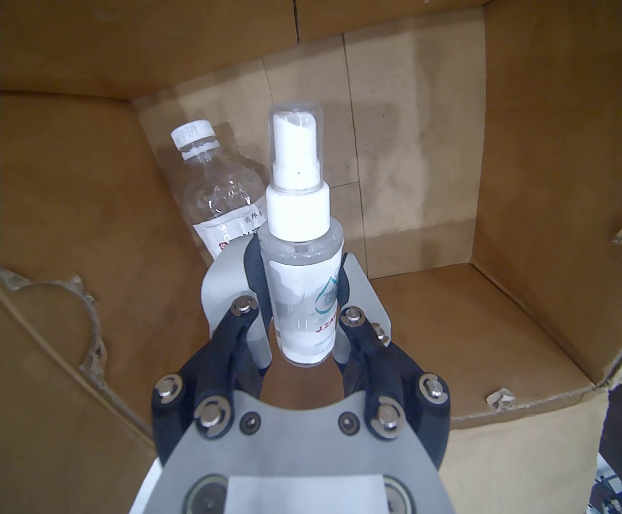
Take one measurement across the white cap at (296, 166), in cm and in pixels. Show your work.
Actual span ≈ 5.0 cm
Opposite edges: (295, 103), (299, 241)
Apparent span = √((299 − 295)² + (241 − 103)²) = 138 px
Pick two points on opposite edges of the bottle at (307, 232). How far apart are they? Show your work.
Actual span ≈ 3.9 cm
Opposite edges: (260, 241), (341, 227)
Apparent span = √((341 − 260)² + (241 − 227)²) = 82 px
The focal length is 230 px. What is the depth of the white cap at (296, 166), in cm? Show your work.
Distance from the camera = focal length × actual span ÷ apparent span = 230 × 5.0 ÷ 138 = 8.3 cm
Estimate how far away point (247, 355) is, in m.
0.09
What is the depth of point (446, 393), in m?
0.07
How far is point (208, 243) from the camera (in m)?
0.18
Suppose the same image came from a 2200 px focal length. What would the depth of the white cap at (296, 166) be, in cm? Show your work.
Distance from the camera = focal length × actual span ÷ apparent span = 2200 × 5.0 ÷ 138 = 79.7 cm
